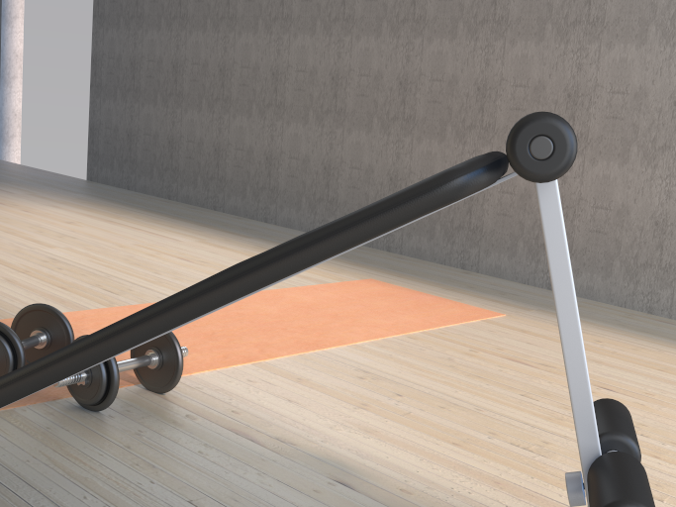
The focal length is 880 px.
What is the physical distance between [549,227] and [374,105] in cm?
361

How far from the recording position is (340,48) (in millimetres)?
4871

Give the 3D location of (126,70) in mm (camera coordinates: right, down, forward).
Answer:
(-1492, -1289, 6342)

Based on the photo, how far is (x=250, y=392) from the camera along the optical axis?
2235 mm

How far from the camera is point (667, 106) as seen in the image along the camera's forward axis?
3583 mm

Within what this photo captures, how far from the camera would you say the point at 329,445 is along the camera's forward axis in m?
1.93

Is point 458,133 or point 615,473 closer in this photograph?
point 615,473

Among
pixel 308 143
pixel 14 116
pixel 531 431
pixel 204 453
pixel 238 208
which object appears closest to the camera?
pixel 204 453

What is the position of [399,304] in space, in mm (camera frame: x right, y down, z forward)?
(240, 199, 3414)

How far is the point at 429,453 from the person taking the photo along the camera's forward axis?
193cm

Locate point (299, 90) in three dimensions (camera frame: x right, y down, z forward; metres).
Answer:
(-0.22, -0.94, 5.12)

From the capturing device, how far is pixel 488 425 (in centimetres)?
214

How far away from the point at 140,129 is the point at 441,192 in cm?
546

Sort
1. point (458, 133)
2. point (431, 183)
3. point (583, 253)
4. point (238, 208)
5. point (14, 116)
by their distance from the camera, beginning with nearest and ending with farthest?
point (431, 183) → point (583, 253) → point (458, 133) → point (238, 208) → point (14, 116)

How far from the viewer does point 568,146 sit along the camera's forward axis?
99 cm

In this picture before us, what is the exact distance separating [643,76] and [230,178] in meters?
2.79

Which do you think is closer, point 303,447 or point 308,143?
point 303,447

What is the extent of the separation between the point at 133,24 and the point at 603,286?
3.96 m

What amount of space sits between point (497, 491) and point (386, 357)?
0.94 meters

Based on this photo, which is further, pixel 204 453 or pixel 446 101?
pixel 446 101

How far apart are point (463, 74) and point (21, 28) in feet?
16.0

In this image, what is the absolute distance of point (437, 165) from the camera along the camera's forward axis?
444 centimetres

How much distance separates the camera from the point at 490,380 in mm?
2513
